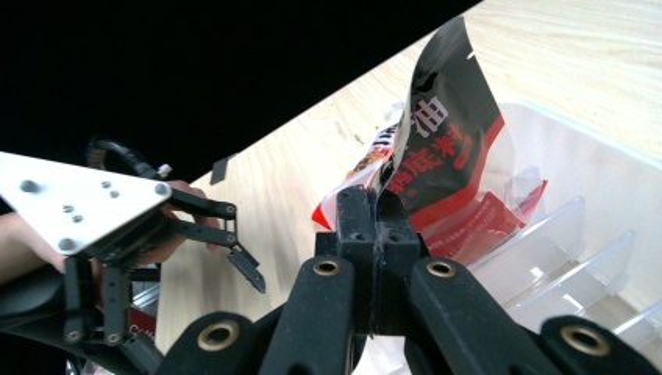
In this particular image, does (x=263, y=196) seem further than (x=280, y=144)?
No

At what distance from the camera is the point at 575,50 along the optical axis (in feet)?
1.052

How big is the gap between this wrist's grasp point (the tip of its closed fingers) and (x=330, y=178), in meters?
0.238

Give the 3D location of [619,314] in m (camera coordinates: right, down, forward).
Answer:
(0.149, 0.066, 0.174)

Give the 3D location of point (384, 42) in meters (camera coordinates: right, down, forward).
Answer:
(0.168, -0.448, 1.050)

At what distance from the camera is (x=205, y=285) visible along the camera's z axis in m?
0.329

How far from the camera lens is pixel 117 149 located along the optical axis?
22.6cm

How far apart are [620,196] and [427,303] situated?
0.139 m

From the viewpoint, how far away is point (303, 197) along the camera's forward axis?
0.348 m

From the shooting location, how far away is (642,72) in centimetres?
27.4

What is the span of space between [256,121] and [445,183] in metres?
1.021

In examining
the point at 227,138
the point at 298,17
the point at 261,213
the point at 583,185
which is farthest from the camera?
the point at 227,138

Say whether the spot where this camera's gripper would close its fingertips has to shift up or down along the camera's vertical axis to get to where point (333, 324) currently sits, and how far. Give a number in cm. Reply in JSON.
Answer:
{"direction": "down", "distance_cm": 1.7}

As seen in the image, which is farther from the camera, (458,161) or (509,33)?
(509,33)

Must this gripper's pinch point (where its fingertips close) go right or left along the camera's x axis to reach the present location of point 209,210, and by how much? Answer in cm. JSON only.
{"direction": "left", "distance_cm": 9.9}

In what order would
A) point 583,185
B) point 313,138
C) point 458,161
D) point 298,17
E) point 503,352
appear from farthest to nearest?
point 298,17 > point 313,138 > point 583,185 > point 458,161 > point 503,352

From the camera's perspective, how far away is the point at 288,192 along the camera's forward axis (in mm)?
365

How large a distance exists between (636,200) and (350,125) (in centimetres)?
28.3

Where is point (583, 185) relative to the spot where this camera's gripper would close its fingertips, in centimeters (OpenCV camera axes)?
(11.7, -0.8, 5.5)

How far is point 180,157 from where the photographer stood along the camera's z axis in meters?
1.095

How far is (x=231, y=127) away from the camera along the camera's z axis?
1077mm

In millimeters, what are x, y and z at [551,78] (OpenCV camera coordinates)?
(204, -100, 311)

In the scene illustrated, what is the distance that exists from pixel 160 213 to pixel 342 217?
19.1 cm

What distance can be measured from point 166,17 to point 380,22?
0.588m

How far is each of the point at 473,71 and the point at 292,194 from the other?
0.272 metres

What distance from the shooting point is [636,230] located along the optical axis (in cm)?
14.9

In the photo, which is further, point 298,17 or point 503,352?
point 298,17
